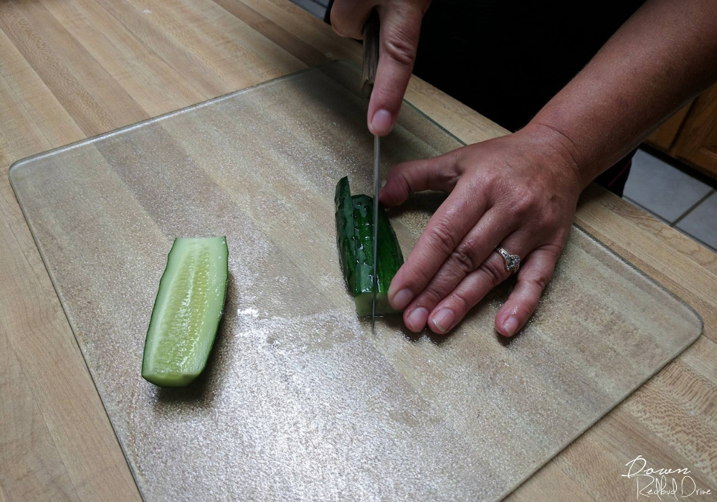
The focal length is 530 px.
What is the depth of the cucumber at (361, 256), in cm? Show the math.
Edges: (346, 176), (369, 317)
Real span ≈ 9.4 cm
Span in pixels = √((369 - 346)² + (317 - 176)²) = 143 px
Distance from the camera = focal length × real span / span in pixels = 530 × 9.4 / 143 = 34.8 cm
